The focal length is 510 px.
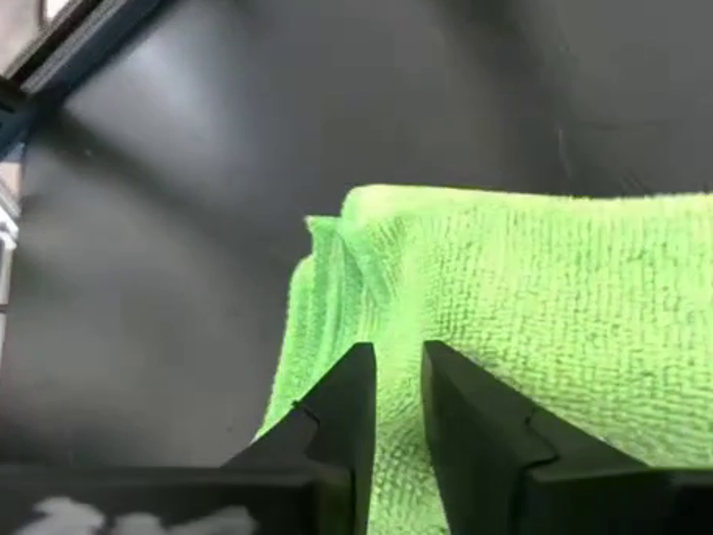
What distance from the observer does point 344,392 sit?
7.8 centimetres

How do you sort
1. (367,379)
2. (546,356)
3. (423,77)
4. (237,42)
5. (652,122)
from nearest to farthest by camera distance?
(367,379), (546,356), (652,122), (423,77), (237,42)

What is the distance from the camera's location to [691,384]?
9.7 cm

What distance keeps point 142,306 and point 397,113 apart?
6.20 inches

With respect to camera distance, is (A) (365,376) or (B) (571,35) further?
(B) (571,35)

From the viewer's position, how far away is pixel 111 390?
24.7cm

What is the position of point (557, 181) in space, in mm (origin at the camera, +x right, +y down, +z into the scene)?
(64, -27, 162)

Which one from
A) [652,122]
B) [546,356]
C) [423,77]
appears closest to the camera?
[546,356]

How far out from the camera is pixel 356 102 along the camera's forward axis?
22.2cm

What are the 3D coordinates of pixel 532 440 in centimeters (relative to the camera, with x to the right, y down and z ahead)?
(2.2, 2.2, 6.3)

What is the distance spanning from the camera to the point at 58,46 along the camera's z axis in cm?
39.0

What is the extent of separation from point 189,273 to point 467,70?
0.505ft

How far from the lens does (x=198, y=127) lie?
27.8 centimetres

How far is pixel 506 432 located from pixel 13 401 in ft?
1.058

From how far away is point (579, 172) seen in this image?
0.523 feet

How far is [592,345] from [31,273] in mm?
344

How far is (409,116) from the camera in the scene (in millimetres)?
203

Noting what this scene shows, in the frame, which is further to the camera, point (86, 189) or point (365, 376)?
point (86, 189)

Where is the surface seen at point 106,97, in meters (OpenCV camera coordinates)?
(-0.175, -0.119, 0.350)

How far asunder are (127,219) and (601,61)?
24.7cm

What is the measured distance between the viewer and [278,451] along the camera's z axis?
6.0 centimetres

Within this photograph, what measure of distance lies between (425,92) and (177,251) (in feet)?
0.468

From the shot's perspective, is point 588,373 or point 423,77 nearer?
point 588,373
